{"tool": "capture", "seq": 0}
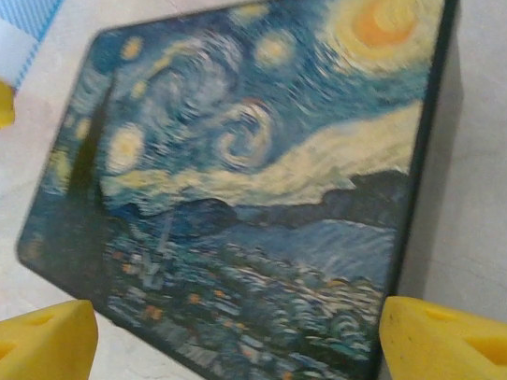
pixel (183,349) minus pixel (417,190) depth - 3 cm
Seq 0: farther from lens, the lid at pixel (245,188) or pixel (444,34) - the lid at pixel (245,188)
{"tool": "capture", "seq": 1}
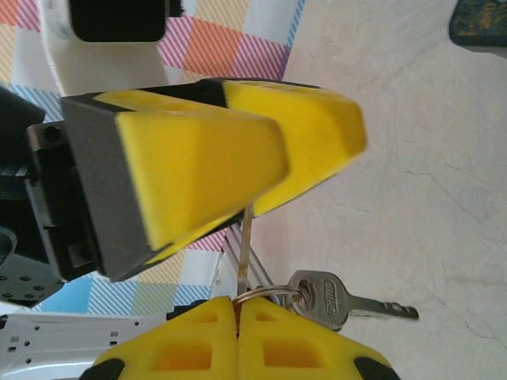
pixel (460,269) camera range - 28 cm
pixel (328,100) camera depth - 12 cm
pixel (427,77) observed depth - 33 cm
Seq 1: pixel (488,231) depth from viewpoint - 26 cm
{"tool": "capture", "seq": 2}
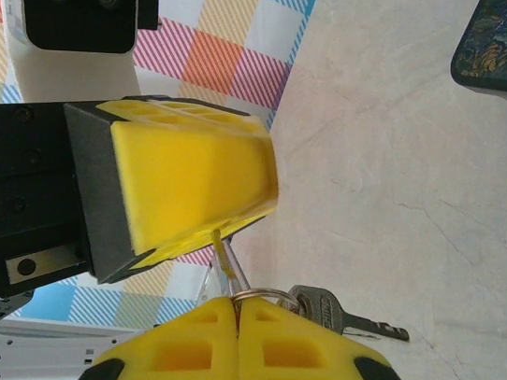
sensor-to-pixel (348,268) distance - 37 cm
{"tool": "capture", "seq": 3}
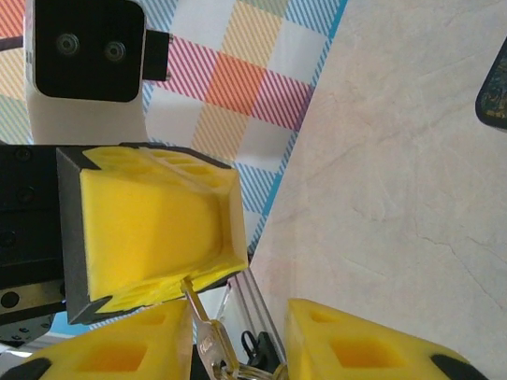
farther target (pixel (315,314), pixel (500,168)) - pixel (500,168)
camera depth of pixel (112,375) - 6 cm
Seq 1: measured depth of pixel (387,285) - 34 cm
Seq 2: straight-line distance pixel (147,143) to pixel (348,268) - 32 cm
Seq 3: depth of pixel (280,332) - 51 cm
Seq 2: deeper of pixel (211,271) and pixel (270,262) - pixel (211,271)
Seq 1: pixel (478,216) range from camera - 27 cm
